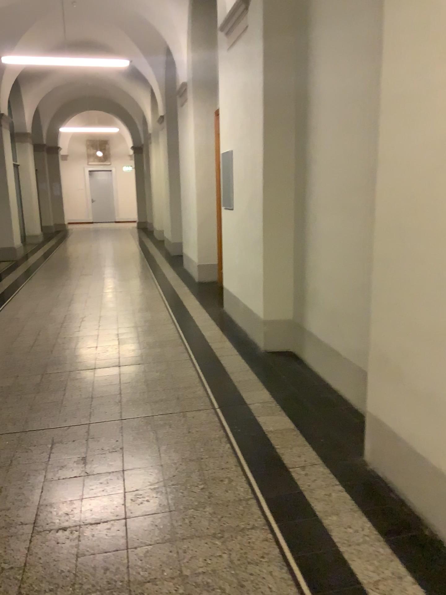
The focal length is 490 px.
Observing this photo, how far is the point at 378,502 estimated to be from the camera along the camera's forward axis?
2.29 metres

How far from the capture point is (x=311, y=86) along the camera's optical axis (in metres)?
3.74

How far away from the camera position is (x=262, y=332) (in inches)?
177

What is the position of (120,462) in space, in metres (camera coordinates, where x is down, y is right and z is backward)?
(0.92, -0.54, -2.65)

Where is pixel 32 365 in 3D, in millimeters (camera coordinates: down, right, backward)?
(625, -1601, -4172)

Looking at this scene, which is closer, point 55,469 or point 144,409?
point 55,469

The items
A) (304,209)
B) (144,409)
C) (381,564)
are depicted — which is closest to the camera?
(381,564)

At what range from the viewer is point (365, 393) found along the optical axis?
3.09 meters

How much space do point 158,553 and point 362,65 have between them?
2780mm

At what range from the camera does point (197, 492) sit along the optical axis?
7.82ft

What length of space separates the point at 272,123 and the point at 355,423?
7.94ft

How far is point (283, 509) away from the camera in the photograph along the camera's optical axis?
225 cm

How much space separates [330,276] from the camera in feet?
11.8

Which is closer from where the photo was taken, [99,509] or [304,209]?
[99,509]

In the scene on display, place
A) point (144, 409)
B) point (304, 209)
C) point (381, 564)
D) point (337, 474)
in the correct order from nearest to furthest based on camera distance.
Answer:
point (381, 564), point (337, 474), point (144, 409), point (304, 209)

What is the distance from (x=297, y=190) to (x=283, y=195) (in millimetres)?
155

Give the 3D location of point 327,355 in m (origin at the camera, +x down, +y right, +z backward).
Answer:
(0.48, 0.79, -3.69)

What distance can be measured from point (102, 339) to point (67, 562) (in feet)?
9.60

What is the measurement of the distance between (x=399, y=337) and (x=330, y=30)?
224cm

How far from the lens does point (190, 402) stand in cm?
339

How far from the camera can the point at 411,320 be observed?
2.15 m

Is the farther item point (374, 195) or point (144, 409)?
point (144, 409)

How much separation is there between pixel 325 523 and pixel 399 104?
184cm
